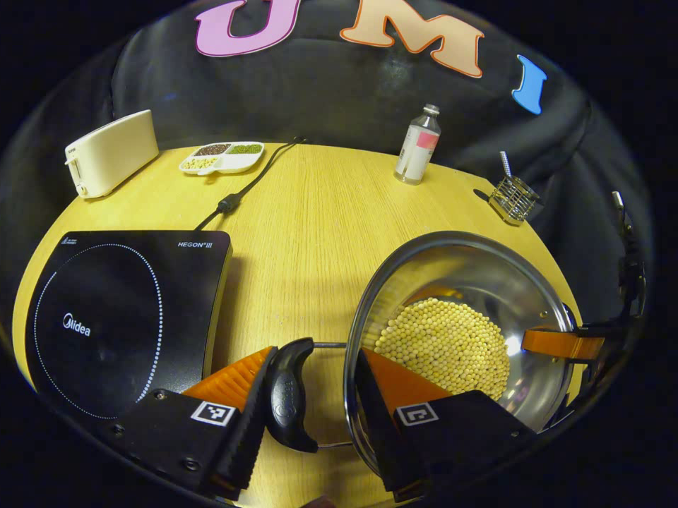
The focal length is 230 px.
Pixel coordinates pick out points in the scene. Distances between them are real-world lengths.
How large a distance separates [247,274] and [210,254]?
0.184 feet

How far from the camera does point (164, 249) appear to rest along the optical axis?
6.13 inches

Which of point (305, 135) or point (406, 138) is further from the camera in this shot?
point (305, 135)

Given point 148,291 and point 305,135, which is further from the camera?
point 305,135

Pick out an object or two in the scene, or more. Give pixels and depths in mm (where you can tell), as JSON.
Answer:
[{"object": "shiny pot", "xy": [465, 310], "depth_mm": 211}, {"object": "black cooktop", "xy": [126, 317]}, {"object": "black pot handle", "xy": [289, 395], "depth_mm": 86}, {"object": "yellow wooden tabletop", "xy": [317, 212], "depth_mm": 300}]

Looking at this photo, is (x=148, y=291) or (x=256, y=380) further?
(x=148, y=291)

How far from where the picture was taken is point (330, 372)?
16.1cm

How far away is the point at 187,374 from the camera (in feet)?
0.316

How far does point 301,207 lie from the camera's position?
0.303m

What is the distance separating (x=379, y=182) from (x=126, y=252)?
39.6cm

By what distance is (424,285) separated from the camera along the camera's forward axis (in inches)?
7.99

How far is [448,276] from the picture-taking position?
207 millimetres

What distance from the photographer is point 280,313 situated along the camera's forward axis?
191 millimetres

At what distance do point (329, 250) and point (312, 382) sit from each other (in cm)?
15.9

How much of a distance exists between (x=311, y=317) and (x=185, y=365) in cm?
11.8

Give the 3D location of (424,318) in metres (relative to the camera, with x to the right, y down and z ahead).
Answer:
(0.082, 0.068, 0.196)

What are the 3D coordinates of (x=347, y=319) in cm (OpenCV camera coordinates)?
(0.9, 6.8, 19.9)

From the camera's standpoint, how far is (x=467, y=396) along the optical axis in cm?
6.5
